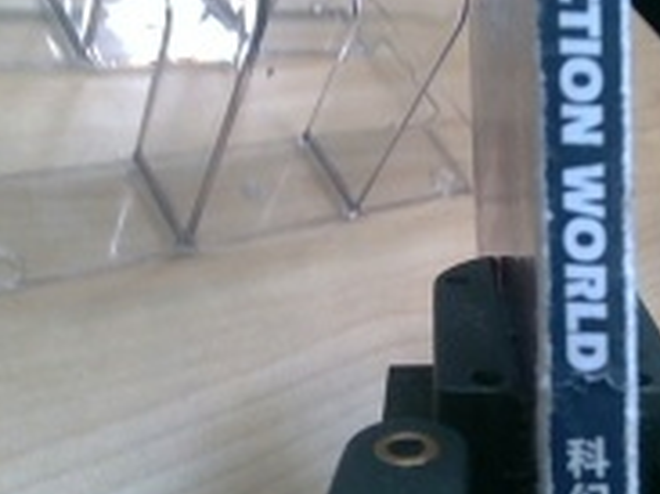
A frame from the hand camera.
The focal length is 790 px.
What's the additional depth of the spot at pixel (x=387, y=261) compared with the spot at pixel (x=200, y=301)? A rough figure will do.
Just about 5 cm.
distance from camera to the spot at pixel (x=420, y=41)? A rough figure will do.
Close to 46 cm.
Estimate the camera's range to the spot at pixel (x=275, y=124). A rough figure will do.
Close to 37 cm.
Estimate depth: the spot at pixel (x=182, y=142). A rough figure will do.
The camera is 34 cm from the spot at pixel (x=182, y=142).
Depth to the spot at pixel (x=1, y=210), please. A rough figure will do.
I'd estimate 29 cm.
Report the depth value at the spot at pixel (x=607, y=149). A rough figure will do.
Roughly 6 cm from the viewpoint.
